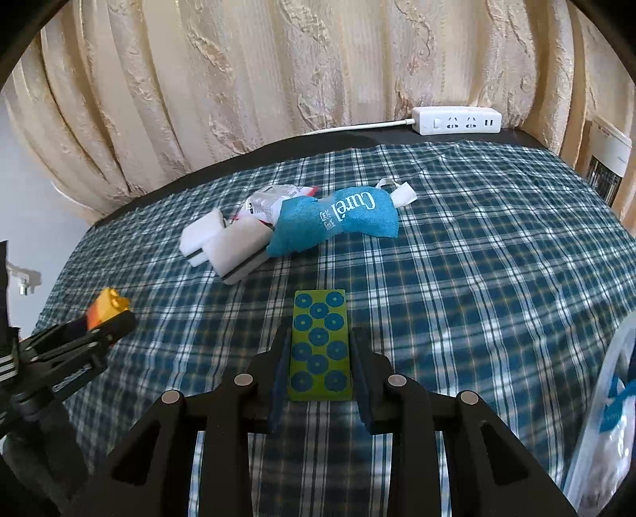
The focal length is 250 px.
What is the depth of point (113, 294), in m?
0.160
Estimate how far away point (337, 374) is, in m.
0.107
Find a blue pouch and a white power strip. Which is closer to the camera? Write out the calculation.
Blue pouch: at (308, 221), depth ≈ 18.1 cm
White power strip: at (431, 119), depth ≈ 31.1 cm
Compare the depths: 18.1 < 31.1
Closer: blue pouch
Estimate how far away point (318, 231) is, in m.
0.183
